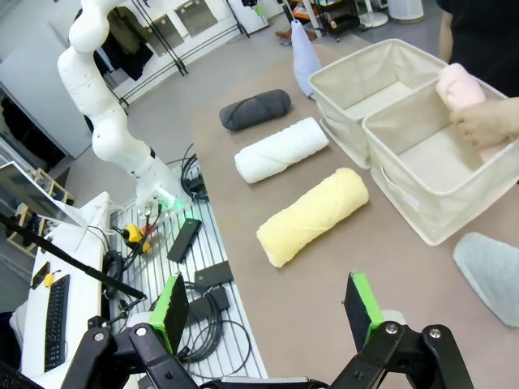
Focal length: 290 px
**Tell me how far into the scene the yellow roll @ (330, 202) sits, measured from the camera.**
51.5 cm

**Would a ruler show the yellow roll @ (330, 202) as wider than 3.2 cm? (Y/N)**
Y

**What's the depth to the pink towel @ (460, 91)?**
42.6 cm

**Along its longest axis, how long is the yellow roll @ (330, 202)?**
21.7 cm

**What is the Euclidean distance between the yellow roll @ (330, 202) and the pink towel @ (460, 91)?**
33.0 cm

